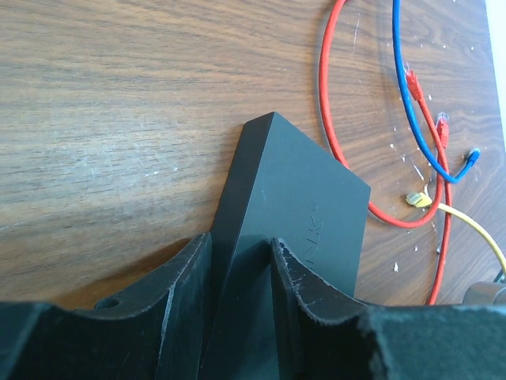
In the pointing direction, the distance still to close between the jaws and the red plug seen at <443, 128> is 216 millimetres.
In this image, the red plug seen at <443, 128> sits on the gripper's right.
